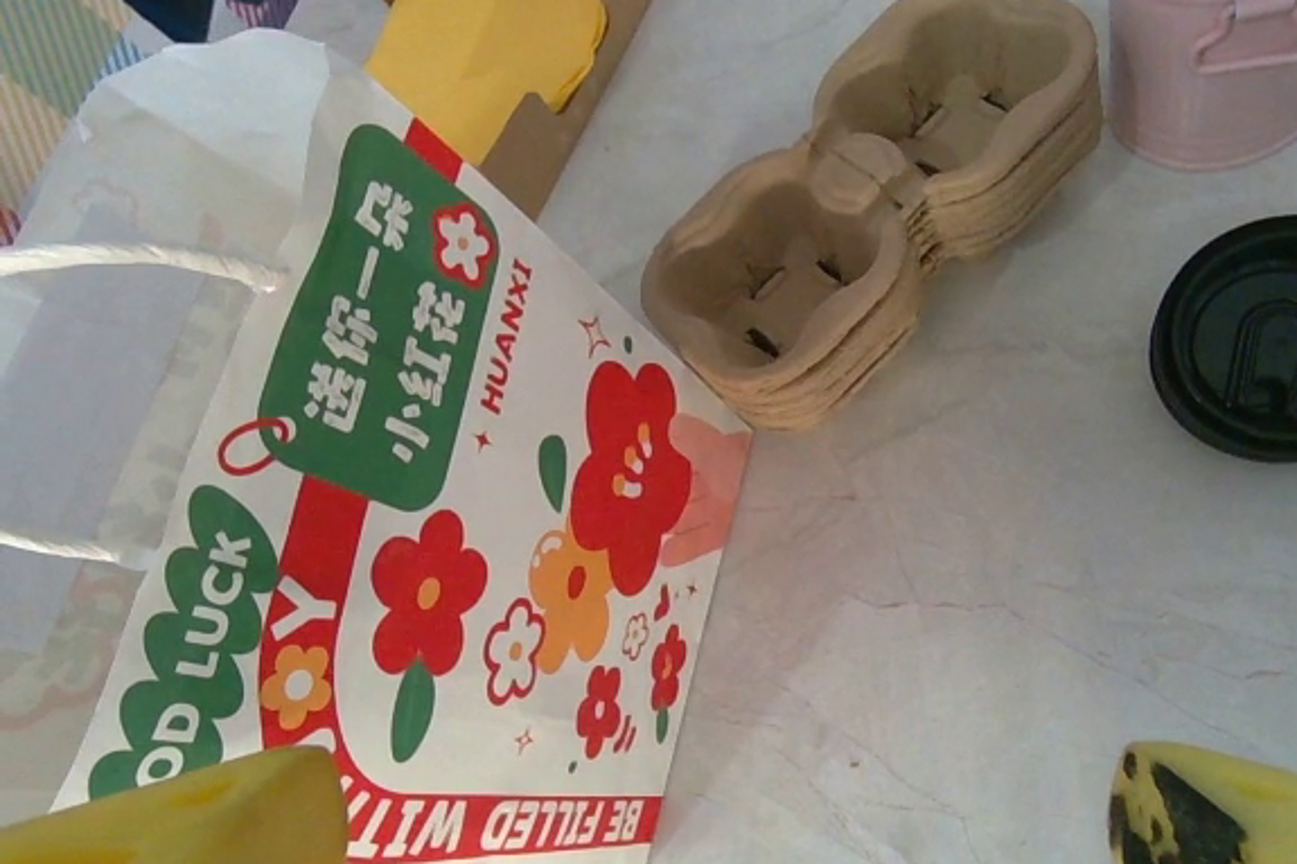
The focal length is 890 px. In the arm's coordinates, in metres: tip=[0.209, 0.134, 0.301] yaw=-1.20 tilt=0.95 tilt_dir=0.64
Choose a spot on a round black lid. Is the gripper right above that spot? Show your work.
Round black lid: at (1295, 330)
Where the gripper would land: (991, 846)
Offset right in the image: about 0.141 m
Offset up in the image: about 0.177 m
Image right, in the arm's axes = (cos(yaw), sin(yaw)) = (cos(-1.20), sin(-1.20)) = (0.362, -0.932)
Image up, in the arm's axes = (-sin(yaw), cos(yaw)) = (0.932, 0.362)
Move = offset right * image right + offset up * image up = 0.141 * (0.362, -0.932) + 0.177 * (0.932, 0.362) = (0.216, -0.067) m
New position = tip + move = (0.209, 0.134) + (0.216, -0.067) = (0.425, 0.067) m
Distance to move = sqrt(0.216^2 + (-0.067)^2) = 0.226 m
Lined up (within 0.02 m)? 0.226 >= 0.02, so no
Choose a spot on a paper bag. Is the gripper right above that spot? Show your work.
Paper bag: at (434, 571)
Where the gripper would land: (991, 846)
Offset right in the image: about -0.123 m
Offset up in the image: about 0.069 m
Image right, in the arm's axes = (cos(yaw), sin(yaw)) = (cos(-1.20), sin(-1.20)) = (0.362, -0.932)
Image up, in the arm's axes = (-sin(yaw), cos(yaw)) = (0.932, 0.362)
Move = offset right * image right + offset up * image up = -0.123 * (0.362, -0.932) + 0.069 * (0.932, 0.362) = (0.020, 0.140) m
New position = tip + move = (0.209, 0.134) + (0.020, 0.140) = (0.229, 0.274) m
Distance to move = sqrt(0.020^2 + 0.140^2) = 0.141 m
Lined up (within 0.02 m)? 0.141 >= 0.02, so no
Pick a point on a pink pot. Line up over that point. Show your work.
Pink pot: at (1225, 48)
Where the gripper would land: (991, 846)
Offset right in the image: about 0.135 m
Offset up in the image: about 0.277 m
Image right, in the arm's axes = (cos(yaw), sin(yaw)) = (cos(-1.20), sin(-1.20)) = (0.362, -0.932)
Image up, in the arm's axes = (-sin(yaw), cos(yaw)) = (0.932, 0.362)
Move = offset right * image right + offset up * image up = 0.135 * (0.362, -0.932) + 0.277 * (0.932, 0.362) = (0.307, -0.026) m
New position = tip + move = (0.209, 0.134) + (0.307, -0.026) = (0.516, 0.108) m
Distance to move = sqrt(0.307^2 + (-0.026)^2) = 0.308 m
Lined up before moving (within 0.02 m)? 0.308 >= 0.02, so no
